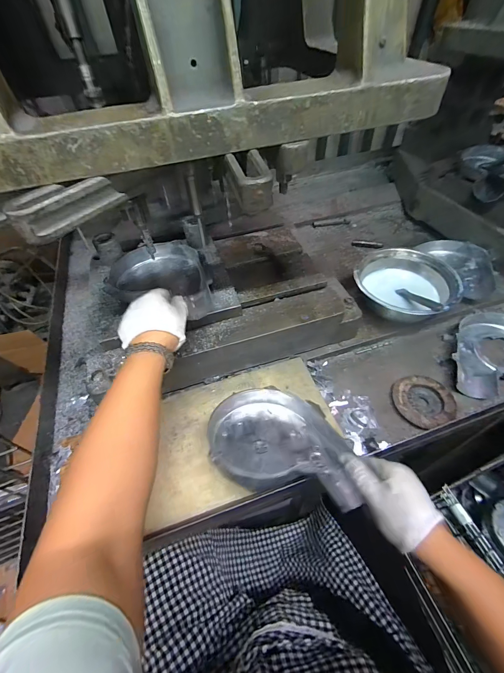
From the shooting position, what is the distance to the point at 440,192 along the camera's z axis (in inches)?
30.70

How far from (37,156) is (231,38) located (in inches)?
6.87

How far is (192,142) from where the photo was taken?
0.255 metres

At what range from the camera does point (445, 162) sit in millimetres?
776

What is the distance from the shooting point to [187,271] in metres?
0.534

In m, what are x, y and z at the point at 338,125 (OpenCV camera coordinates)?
(0.082, -0.201, 0.283)

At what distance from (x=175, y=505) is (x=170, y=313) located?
0.242 metres

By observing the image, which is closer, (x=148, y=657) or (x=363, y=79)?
(x=363, y=79)

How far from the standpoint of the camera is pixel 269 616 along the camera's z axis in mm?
380

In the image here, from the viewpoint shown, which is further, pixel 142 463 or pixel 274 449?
pixel 274 449

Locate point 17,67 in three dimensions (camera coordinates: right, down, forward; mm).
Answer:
(-325, -372, 413)

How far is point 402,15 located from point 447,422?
50.2cm

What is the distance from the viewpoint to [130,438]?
0.914 feet

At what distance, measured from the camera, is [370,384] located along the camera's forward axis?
52.9cm

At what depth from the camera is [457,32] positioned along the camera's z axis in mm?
594

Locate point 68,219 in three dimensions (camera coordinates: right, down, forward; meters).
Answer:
(-0.151, -0.096, 0.244)

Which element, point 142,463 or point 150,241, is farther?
point 150,241

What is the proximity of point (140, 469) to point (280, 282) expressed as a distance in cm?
38.8

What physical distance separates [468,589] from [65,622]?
13.37 inches

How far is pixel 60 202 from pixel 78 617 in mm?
282

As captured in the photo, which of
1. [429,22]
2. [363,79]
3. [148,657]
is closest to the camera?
[363,79]

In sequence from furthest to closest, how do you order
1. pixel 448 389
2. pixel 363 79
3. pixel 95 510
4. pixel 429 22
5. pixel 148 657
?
pixel 429 22, pixel 448 389, pixel 148 657, pixel 363 79, pixel 95 510

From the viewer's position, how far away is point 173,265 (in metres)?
0.555
